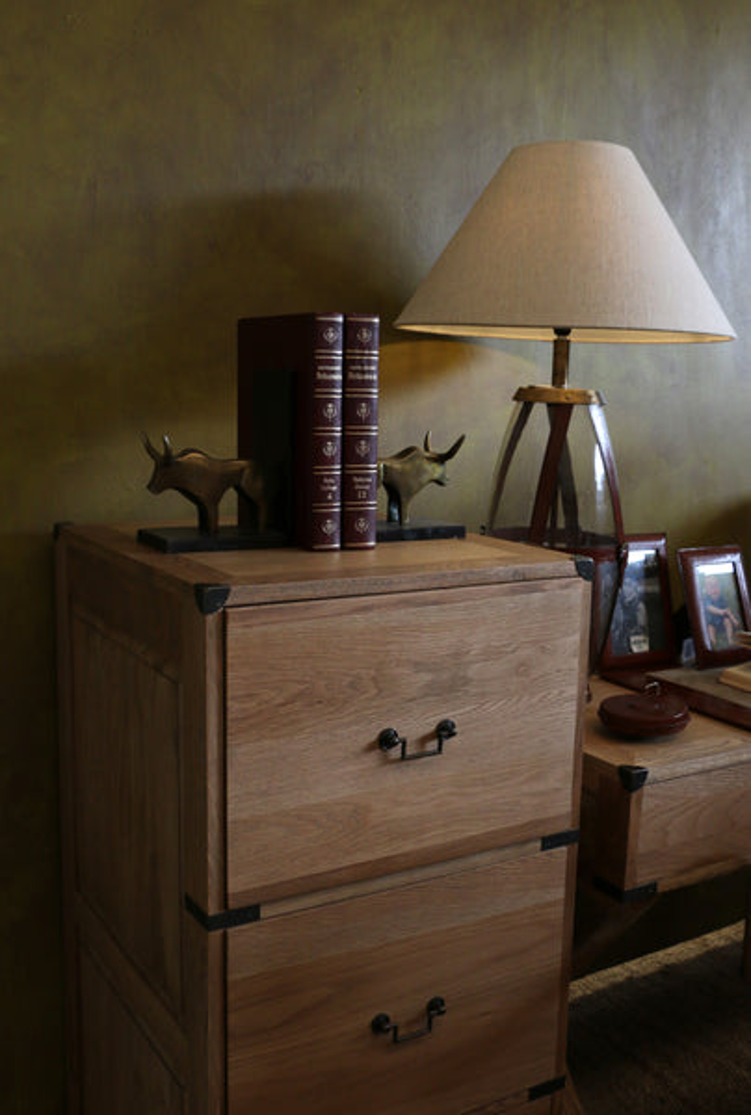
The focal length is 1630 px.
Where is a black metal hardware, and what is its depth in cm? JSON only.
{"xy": [402, 742], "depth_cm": 187.0}
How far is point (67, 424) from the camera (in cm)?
217.9
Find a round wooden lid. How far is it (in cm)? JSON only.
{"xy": [645, 714], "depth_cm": 215.9}
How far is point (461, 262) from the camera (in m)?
2.183
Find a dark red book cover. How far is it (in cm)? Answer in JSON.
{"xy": [294, 420], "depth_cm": 195.2}
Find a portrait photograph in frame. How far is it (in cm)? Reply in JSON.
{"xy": [642, 610], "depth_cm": 253.1}
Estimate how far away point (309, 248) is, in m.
2.334
